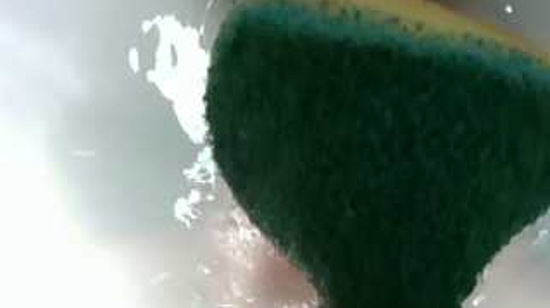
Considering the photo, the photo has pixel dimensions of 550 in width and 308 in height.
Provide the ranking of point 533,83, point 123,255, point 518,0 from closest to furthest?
point 533,83, point 518,0, point 123,255

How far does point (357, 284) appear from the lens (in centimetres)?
7.0

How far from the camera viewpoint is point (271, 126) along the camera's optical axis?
7.0cm

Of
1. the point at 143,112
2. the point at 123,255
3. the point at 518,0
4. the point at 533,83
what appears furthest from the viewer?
the point at 123,255

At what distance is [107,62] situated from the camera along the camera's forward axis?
0.12m

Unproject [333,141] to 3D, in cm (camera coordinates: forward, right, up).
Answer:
(6.6, 0.7, 0.1)

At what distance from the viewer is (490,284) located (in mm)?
140

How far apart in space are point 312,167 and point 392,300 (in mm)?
19

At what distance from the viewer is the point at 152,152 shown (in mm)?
131

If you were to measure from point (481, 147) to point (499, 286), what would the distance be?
0.09m

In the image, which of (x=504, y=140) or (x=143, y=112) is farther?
(x=143, y=112)

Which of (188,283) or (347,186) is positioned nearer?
(347,186)

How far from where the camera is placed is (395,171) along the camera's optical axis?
0.07 m

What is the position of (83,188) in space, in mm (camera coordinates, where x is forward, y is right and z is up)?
(137, -42, -7)

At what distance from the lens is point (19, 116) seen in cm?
12.9

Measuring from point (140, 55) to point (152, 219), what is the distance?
4.1 cm

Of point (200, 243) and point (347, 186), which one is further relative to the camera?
point (200, 243)

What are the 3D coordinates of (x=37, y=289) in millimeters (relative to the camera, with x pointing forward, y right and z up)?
(155, -57, -33)

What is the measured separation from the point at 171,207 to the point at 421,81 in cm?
8.8

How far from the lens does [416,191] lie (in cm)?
6.5

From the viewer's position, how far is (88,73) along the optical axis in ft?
0.40

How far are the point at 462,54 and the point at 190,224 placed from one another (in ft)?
0.30
